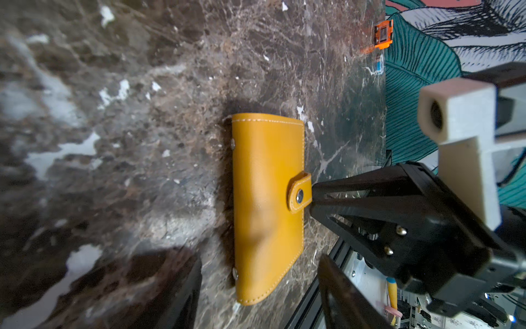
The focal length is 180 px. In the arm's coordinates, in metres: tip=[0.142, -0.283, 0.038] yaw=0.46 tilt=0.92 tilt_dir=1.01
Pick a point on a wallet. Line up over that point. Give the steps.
Wallet: pixel (272, 185)
Where the gripper would land: (221, 247)
Offset right in the image: about 0.022 m
Offset up in the image: about 0.035 m
Image right, in the arm's axes = (cos(yaw), sin(yaw)) = (cos(0.46), sin(0.46)) = (0.896, 0.444)
Image up, in the arm's axes = (-sin(yaw), cos(yaw)) = (-0.444, 0.896)
Move = offset right * image right + offset up * image up = 0.022 * (0.896, 0.444) + 0.035 * (-0.444, 0.896) = (0.004, 0.041) m
Goal = tip + move = (0.142, -0.283) + (0.004, 0.041) = (0.146, -0.242) m
Distance to move = sqrt(0.004^2 + 0.041^2) = 0.041 m
Lined up before the move (within 0.02 m)? 0.041 >= 0.02, so no
